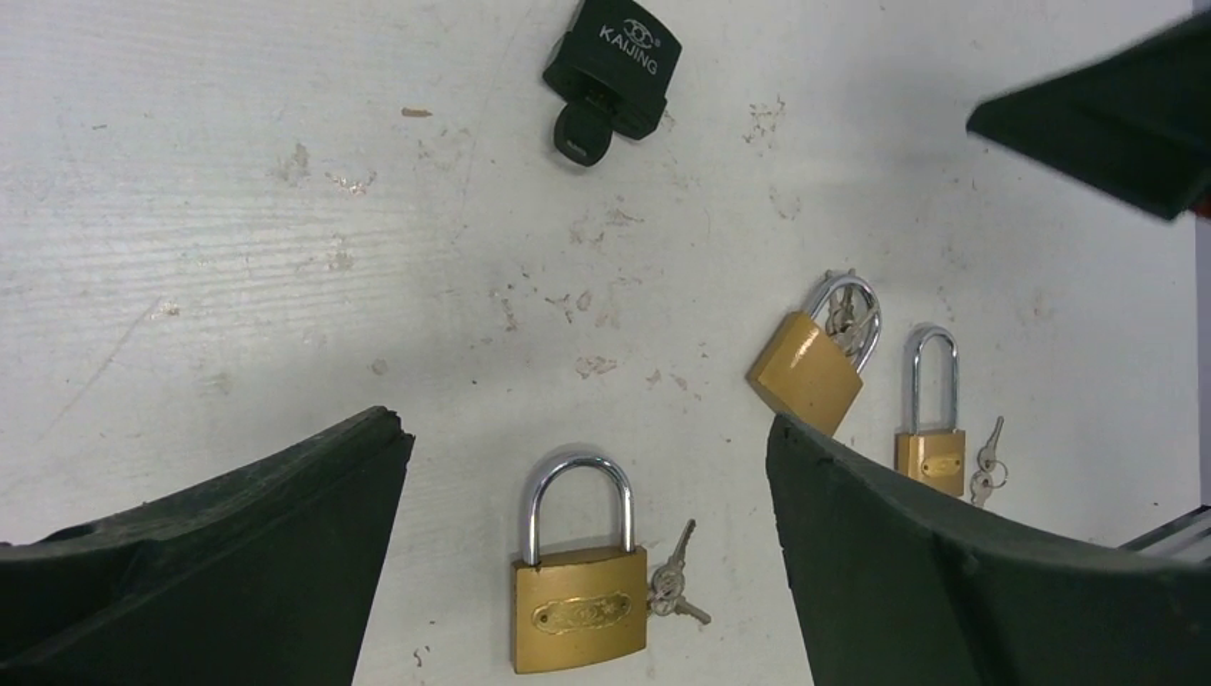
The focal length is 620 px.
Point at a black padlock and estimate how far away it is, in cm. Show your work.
Pixel: (616, 53)
Opposite edges: (551, 58), (663, 108)
Span in pixels = √((663 − 551)² + (108 − 58)²) = 123 px
Actual span ≈ 5.7 cm
Depth = focal length × actual span / span in pixels = 620 × 5.7 / 123 = 28.7 cm
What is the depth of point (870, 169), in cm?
38.6
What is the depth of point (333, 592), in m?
0.11
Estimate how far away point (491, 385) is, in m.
0.28
